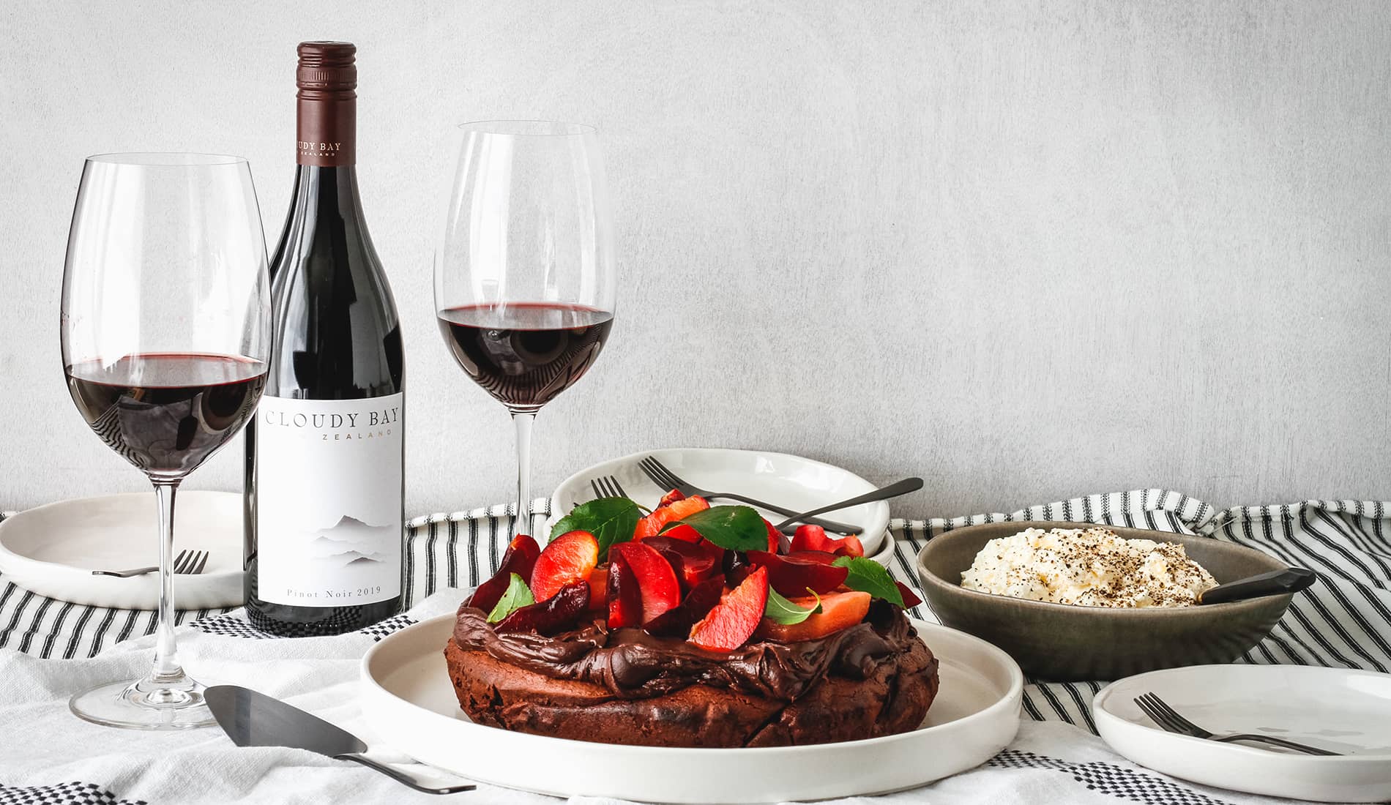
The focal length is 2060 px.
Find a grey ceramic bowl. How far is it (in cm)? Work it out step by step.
Pixel: (1097, 624)
Opposite edges: (930, 599), (1274, 624)
Size in the image = √((1274 − 930)² + (624 − 599)²) = 345 px
True size ≈ 16.0 cm
Depth = focal length × true size / size in the image = 2060 × 16.0 / 345 = 95.5 cm
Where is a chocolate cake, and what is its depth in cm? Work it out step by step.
Pixel: (695, 683)
Opposite edges: (452, 679), (936, 687)
Size in the image = √((936 − 452)² + (687 − 679)²) = 484 px
True size ≈ 19.3 cm
Depth = focal length × true size / size in the image = 2060 × 19.3 / 484 = 82.1 cm
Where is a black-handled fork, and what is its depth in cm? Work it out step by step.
Pixel: (796, 517)
Opposite edges: (596, 495), (921, 487)
Size in the image = √((921 − 596)² + (495 − 487)²) = 325 px
True size ≈ 18.1 cm
Depth = focal length × true size / size in the image = 2060 × 18.1 / 325 = 114.7 cm
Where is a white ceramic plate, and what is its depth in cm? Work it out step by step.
Pixel: (744, 481)
Opposite edges: (567, 478), (886, 503)
Size in the image = √((886 − 567)² + (503 − 478)²) = 320 px
True size ≈ 18.8 cm
Depth = focal length × true size / size in the image = 2060 × 18.8 / 320 = 121.0 cm
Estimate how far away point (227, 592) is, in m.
1.062
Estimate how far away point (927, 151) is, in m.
1.224
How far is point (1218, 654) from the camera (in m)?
0.950
